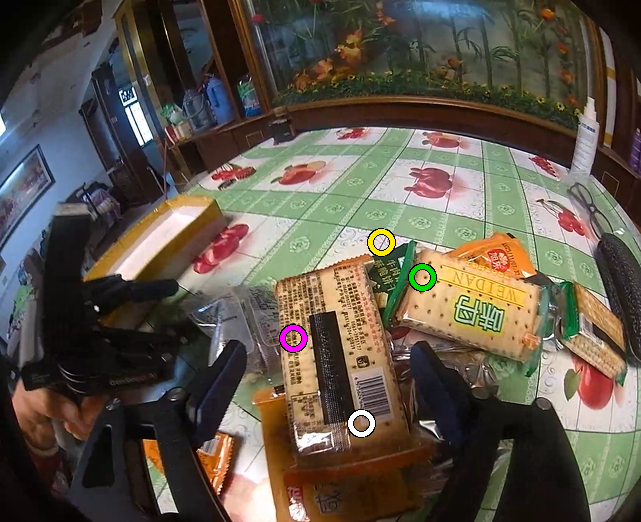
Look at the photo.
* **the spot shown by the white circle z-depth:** 95mm.
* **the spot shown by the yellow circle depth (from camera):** 228mm.
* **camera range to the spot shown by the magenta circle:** 128mm.
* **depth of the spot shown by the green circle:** 136mm.
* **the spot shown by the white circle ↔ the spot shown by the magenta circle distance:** 57mm.
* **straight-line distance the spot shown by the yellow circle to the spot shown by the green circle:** 98mm.
